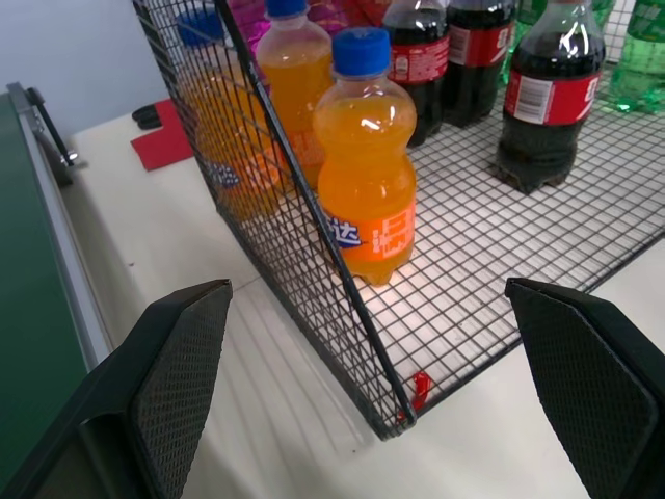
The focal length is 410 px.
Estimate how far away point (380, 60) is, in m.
0.193
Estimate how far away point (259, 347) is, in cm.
26.4
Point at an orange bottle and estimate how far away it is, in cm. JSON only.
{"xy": [366, 114], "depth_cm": 20.4}
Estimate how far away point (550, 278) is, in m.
0.273
